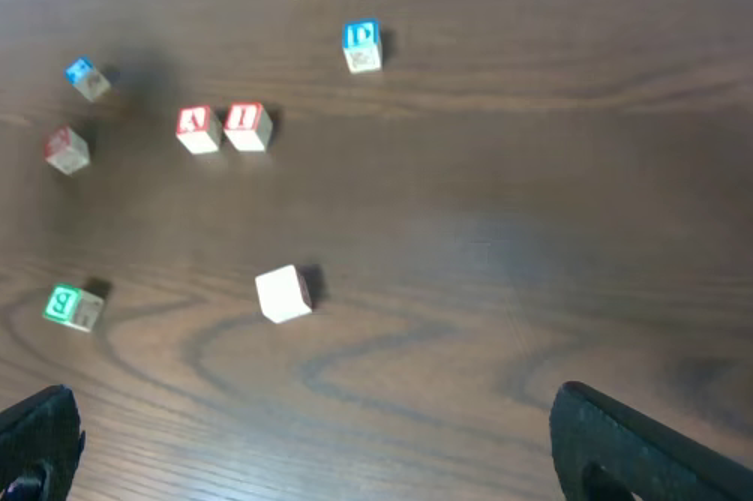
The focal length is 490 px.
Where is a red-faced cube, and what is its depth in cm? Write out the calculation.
Position in the image: (200, 126)
Endpoints: (199, 107), (199, 153)
Span in the image = 153 - 107 = 46 px
True span ≈ 4.2 cm
Depth = focal length * true span / span in the image = 490 * 4.2 / 46 = 44.7 cm
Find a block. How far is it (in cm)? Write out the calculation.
Position in the image: (279, 284)
Endpoints: (274, 270), (290, 318)
Span in the image = sqrt((290 - 274)^2 + (318 - 270)^2) = 51 px
True span ≈ 3.8 cm
Depth = focal length * true span / span in the image = 490 * 3.8 / 51 = 36.5 cm
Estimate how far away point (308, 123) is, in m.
0.442
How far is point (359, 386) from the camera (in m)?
0.340
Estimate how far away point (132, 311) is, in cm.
41.9
